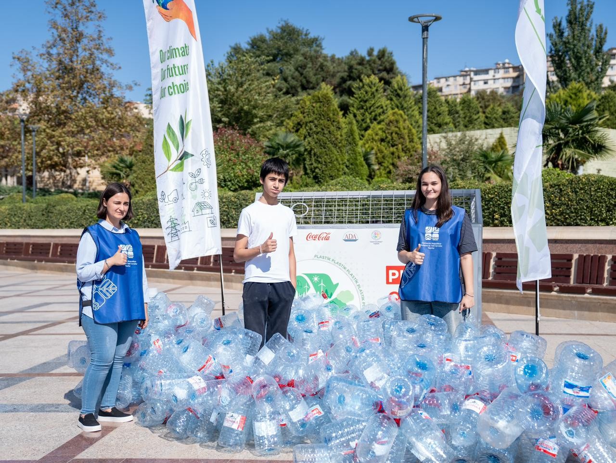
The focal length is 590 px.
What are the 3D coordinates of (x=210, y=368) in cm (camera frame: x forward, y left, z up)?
(405, 68, -95)

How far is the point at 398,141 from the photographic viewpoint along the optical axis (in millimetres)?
26672

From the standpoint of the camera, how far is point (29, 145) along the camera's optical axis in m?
31.4

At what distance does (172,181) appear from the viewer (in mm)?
5578

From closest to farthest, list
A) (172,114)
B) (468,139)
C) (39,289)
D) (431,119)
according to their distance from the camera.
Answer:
(172,114), (39,289), (468,139), (431,119)

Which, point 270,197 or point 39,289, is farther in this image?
point 39,289

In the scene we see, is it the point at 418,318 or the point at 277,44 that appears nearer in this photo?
the point at 418,318

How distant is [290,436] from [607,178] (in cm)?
877

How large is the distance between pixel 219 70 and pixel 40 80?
9.08 metres

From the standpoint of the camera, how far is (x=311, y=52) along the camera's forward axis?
51406 mm

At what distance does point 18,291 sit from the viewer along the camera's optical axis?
41.1ft

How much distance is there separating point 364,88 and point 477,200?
30233 mm

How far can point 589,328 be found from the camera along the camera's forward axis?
7703mm

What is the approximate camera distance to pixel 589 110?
52.3 ft

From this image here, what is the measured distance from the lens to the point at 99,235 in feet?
13.3

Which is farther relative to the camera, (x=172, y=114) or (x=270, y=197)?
(x=172, y=114)

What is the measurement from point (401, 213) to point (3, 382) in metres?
5.16

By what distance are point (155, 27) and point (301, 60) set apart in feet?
151

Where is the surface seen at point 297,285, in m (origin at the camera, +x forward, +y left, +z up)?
(7.63, 0.14, -0.70)

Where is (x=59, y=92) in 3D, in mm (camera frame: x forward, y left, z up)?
(29922, 12700, 7094)

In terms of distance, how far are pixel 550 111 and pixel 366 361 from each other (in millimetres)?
15306

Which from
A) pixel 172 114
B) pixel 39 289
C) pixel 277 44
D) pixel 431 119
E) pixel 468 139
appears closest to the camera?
pixel 172 114

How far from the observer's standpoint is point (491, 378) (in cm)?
369
